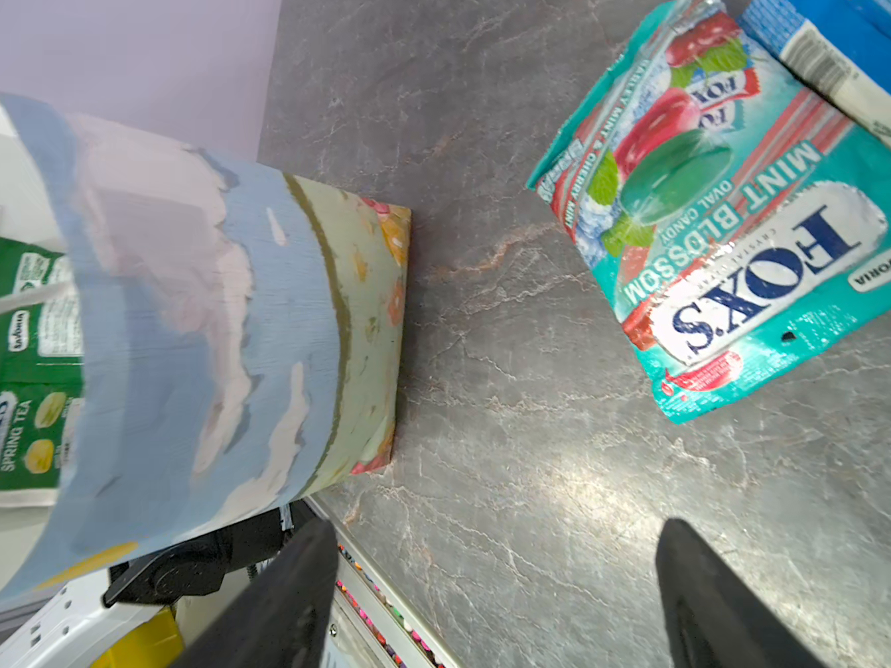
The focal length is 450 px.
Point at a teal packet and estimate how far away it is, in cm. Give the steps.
Position in the image: (747, 219)
Edges: (650, 13), (843, 336)
Size in the image = √((843 - 650)² + (336 - 13)²) = 376 px
Real size ≈ 17.2 cm
Distance = focal length · real size / size in the image = 450 · 17.2 / 376 = 20.6 cm
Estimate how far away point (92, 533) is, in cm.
14.1
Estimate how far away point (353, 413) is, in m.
0.28
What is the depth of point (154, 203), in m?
0.16
